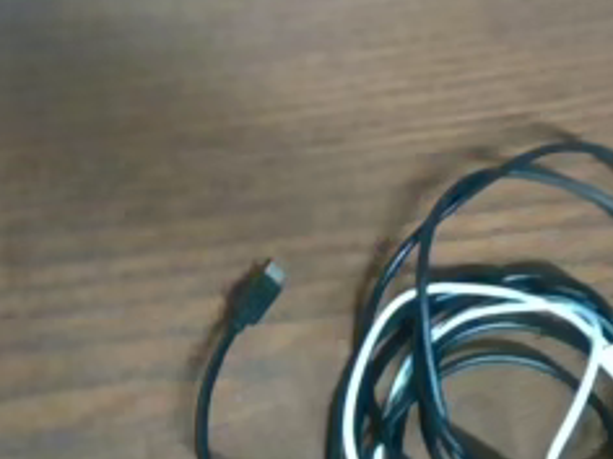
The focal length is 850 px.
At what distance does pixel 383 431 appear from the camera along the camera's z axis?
0.325m

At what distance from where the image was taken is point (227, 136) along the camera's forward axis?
0.366 metres

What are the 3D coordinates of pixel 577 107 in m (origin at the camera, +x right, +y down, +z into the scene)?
(0.133, -0.060, 0.402)

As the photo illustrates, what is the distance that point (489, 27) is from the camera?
1.338 ft

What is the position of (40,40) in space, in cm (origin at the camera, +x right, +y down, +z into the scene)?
(-10.3, -7.5, 36.7)

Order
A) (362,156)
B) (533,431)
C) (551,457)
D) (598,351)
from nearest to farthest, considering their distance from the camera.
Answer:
1. (551,457)
2. (598,351)
3. (533,431)
4. (362,156)

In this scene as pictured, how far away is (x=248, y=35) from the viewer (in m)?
0.384

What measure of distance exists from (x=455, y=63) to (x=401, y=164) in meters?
0.061

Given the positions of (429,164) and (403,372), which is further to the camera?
(429,164)

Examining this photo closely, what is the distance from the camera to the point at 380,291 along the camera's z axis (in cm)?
34.4

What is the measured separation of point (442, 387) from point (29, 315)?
0.160 m

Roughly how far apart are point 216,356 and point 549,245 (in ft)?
0.515

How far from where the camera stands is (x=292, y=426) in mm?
330

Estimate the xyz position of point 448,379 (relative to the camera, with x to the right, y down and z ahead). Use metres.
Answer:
(0.059, 0.063, 0.346)

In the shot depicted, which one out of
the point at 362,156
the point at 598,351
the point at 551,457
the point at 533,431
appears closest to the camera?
the point at 551,457

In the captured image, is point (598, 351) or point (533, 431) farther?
point (533, 431)

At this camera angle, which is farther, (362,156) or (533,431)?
(362,156)

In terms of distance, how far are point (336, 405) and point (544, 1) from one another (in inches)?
9.06

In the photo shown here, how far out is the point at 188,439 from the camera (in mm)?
323

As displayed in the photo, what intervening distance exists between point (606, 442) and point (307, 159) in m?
0.178

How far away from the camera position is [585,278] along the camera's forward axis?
14.64 inches

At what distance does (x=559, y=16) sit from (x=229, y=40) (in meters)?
0.165

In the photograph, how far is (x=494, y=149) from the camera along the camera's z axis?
0.386 meters
